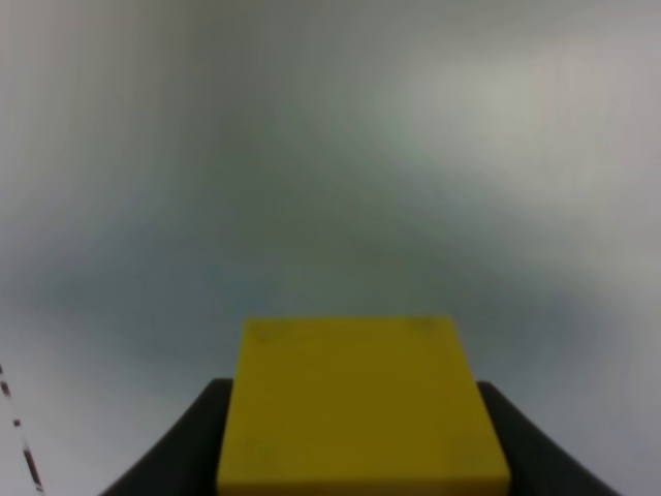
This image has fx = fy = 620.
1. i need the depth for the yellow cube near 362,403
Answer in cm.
10.1 centimetres
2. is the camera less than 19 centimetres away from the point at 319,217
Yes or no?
yes
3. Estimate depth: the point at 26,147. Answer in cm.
14.8 centimetres
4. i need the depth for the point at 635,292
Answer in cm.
14.7 centimetres
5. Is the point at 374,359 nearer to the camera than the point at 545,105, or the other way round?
the point at 374,359
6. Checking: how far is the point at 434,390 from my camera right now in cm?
10.4 centimetres
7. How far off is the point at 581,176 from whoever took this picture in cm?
14.0 centimetres
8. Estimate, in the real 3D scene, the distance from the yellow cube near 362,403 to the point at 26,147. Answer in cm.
10.3 centimetres
